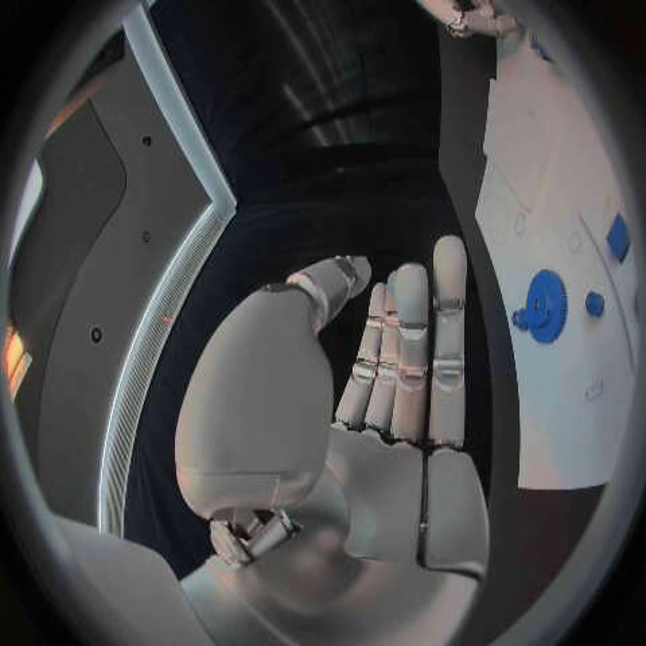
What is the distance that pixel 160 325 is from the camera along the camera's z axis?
39.69 inches

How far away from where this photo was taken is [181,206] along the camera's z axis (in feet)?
3.989
